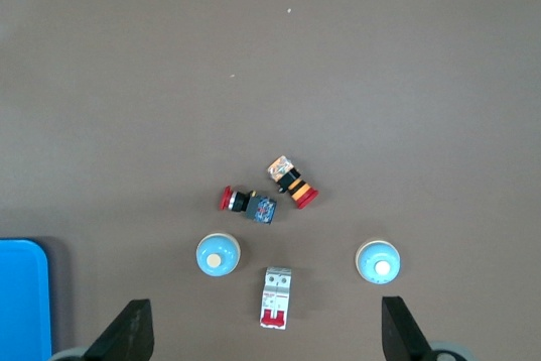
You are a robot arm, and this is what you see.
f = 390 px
To separate the red-capped push button at (246, 204) from the gripper, is it good advice to move the red-capped push button at (246, 204) toward the camera image's left?
A: no
B: yes
B
If the gripper moves right in the camera's view, relative to the red-capped push button at (246, 204) is it heading toward it or away from it?
A: toward it
B: away from it
B
